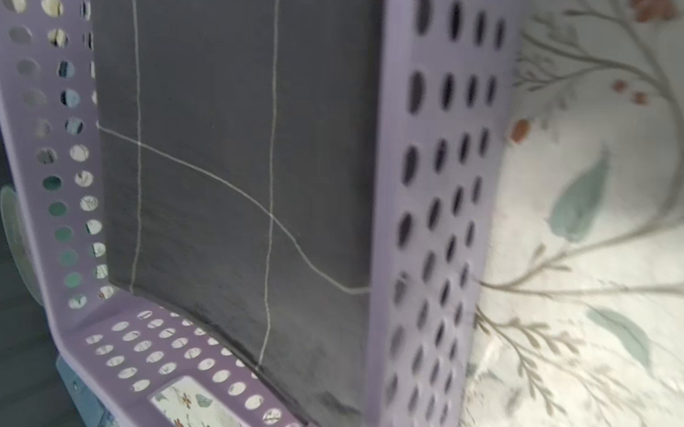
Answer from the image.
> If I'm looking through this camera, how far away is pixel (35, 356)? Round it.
about 58 cm
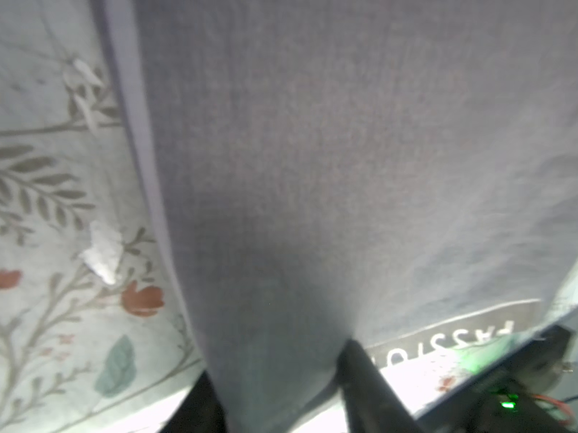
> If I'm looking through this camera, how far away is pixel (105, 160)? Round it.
about 6 cm
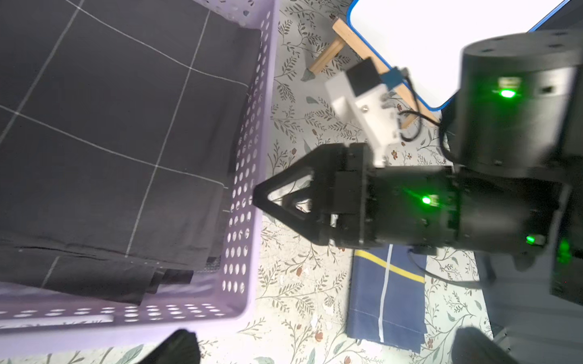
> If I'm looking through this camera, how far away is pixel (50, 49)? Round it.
about 23 cm
